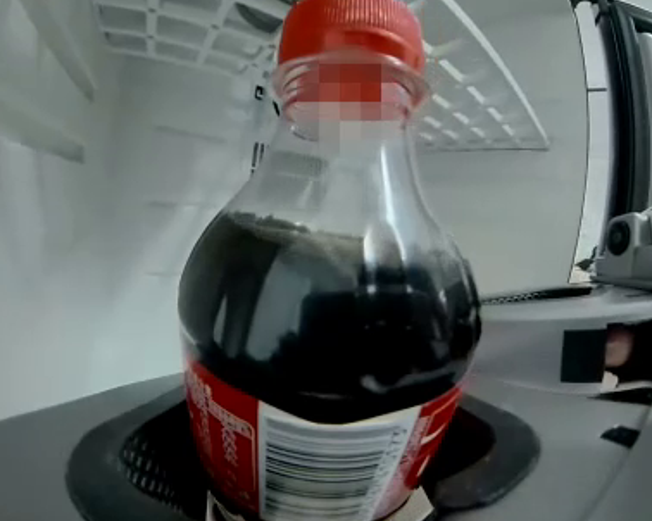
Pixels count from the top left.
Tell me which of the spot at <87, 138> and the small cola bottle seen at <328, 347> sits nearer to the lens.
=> The small cola bottle seen at <328, 347>
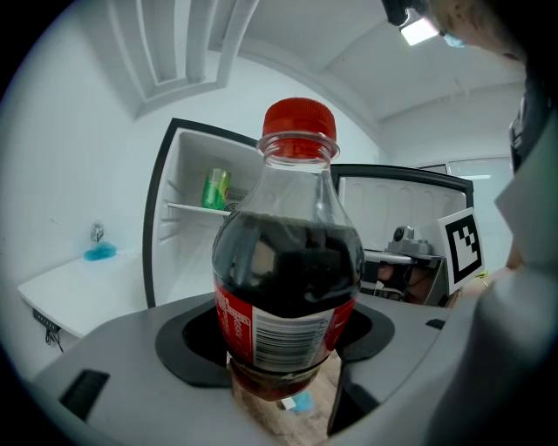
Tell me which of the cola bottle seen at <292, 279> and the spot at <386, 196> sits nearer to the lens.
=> The cola bottle seen at <292, 279>
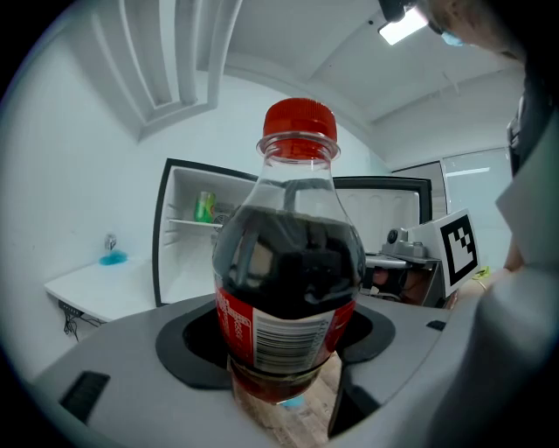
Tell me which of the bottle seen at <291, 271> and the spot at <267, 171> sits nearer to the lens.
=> The bottle seen at <291, 271>
